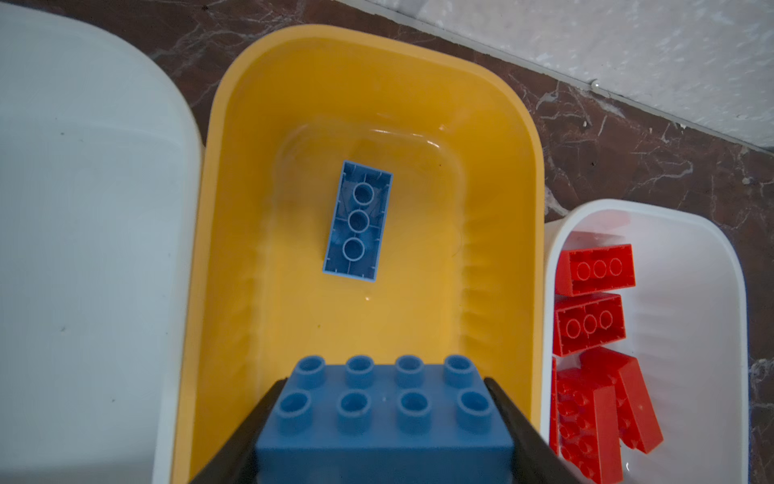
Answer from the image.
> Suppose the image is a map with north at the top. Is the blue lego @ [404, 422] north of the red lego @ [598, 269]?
no
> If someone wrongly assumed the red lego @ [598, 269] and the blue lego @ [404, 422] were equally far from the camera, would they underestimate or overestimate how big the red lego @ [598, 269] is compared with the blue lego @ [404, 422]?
underestimate
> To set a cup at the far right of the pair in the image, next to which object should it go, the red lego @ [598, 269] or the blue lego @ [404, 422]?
the red lego
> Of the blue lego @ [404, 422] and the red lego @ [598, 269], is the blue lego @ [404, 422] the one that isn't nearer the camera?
no
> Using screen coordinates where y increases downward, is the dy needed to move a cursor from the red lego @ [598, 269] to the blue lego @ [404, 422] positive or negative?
positive
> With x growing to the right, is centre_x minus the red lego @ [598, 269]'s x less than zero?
yes
